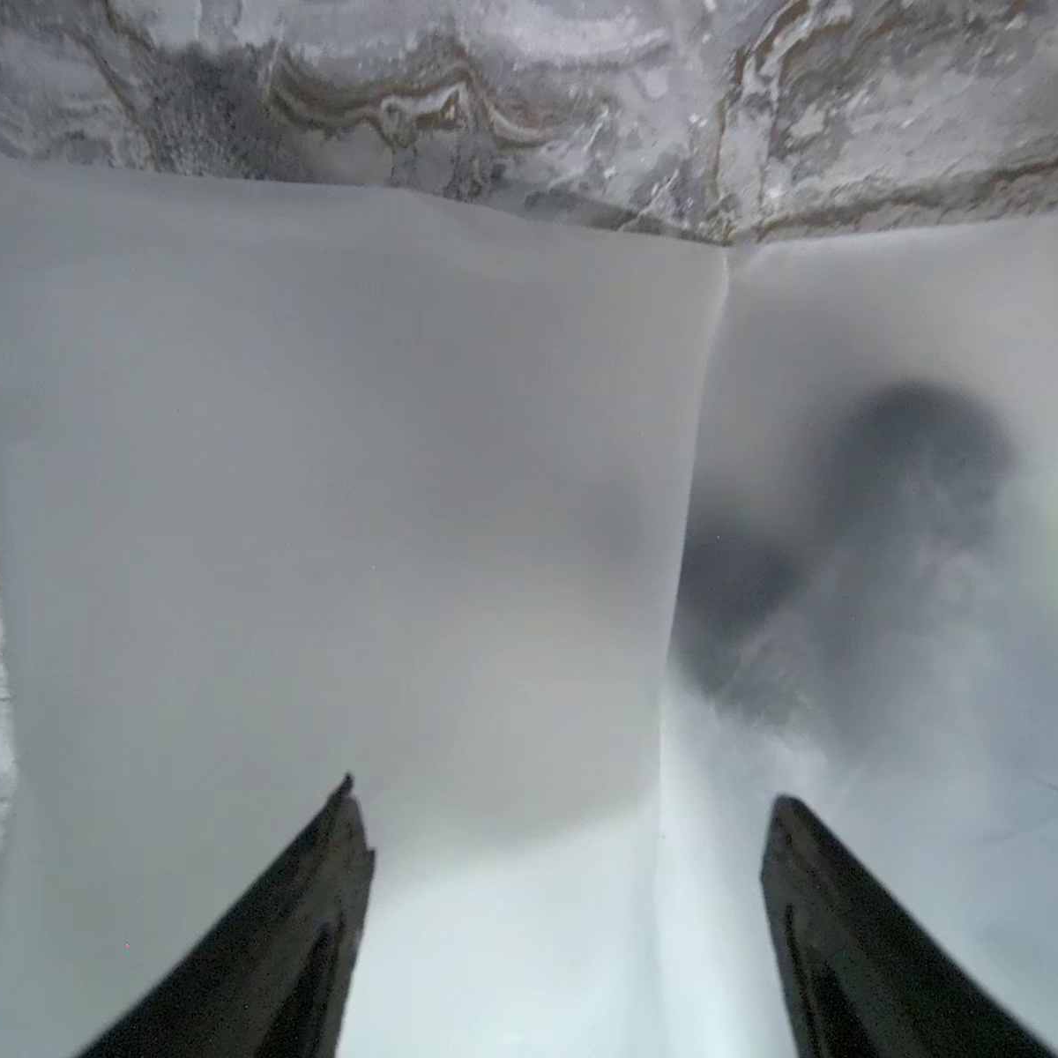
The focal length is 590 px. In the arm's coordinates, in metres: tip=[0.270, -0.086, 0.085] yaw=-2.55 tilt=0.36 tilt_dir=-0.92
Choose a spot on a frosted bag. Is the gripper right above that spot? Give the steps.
Frosted bag: at (466, 420)
Spot straight below the gripper: (575, 658)
Error right in the picture ≈ -0.028 m
Error up in the picture ≈ 0.064 m
Picture right, in the arm's axes = (cos(yaw), sin(yaw)) = (cos(-2.55), sin(-2.55)) = (-0.830, -0.558)
Picture up, in the arm's axes = (-sin(yaw), cos(yaw)) = (0.558, -0.830)
Move = error right × picture right + error up × picture up = -0.028 × (-0.830, -0.558) + 0.064 × (0.558, -0.830) = (0.059, -0.037) m
New position = tip + move = (0.270, -0.086) + (0.059, -0.037) = (0.329, -0.123) m
Length of the move = √(0.059² + (-0.037)²) = 0.070 m
Lined up (within 0.02 m)? 0.070 ≥ 0.02, so no
